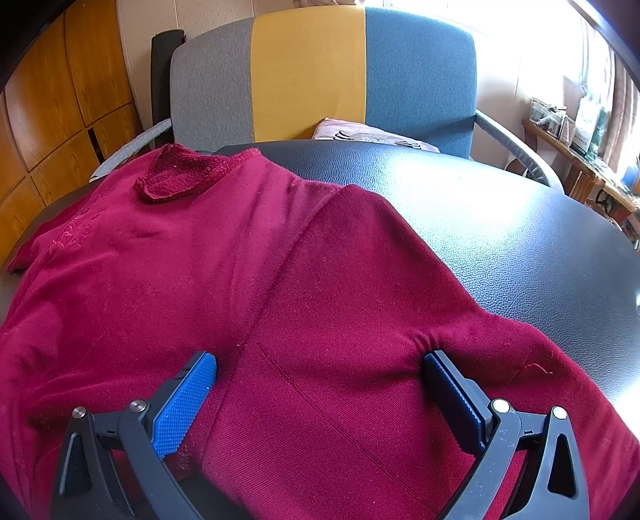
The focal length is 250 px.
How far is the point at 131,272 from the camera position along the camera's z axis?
0.139 meters

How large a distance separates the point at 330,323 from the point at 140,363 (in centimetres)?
11.3

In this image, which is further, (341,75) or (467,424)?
(341,75)

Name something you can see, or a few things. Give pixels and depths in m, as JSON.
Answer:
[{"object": "striped chair", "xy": [312, 72], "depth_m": 0.560}]

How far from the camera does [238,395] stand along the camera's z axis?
0.103 meters

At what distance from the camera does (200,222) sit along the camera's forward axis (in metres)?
0.168

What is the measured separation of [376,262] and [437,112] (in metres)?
0.754

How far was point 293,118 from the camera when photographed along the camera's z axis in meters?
0.674

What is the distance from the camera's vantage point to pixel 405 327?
117 millimetres

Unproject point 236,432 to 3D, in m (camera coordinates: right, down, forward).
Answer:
(-0.037, 0.069, 0.091)

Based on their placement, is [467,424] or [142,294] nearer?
[467,424]

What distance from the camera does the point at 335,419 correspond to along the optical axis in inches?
3.72

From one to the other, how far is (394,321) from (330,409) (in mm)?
53

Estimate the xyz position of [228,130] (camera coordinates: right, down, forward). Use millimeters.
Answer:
(-323, -531, 715)

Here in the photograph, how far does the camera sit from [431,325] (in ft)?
0.380

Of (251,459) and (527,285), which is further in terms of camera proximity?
(527,285)

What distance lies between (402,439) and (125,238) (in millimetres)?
235

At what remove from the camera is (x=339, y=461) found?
0.083 m
